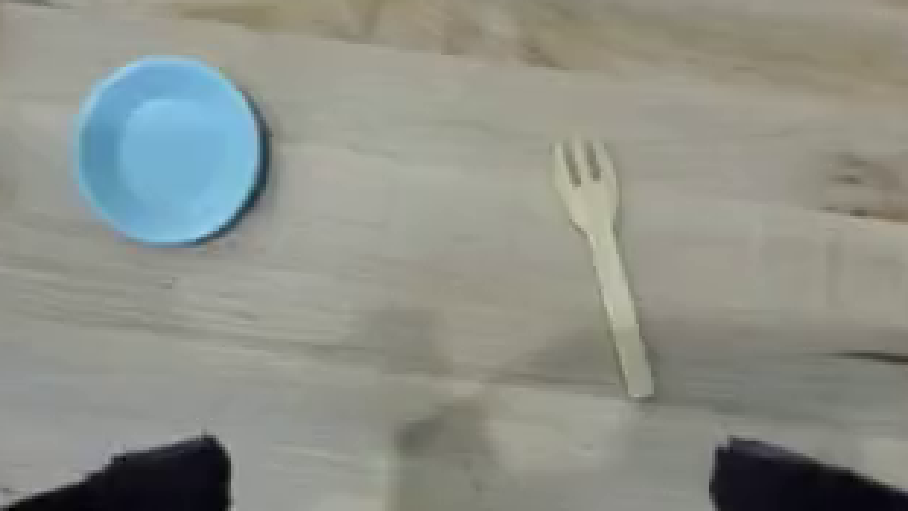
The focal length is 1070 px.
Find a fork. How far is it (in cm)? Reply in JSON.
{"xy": [585, 170], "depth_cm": 45.9}
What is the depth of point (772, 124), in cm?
46.2
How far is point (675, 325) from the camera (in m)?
0.462
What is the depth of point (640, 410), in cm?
46.2
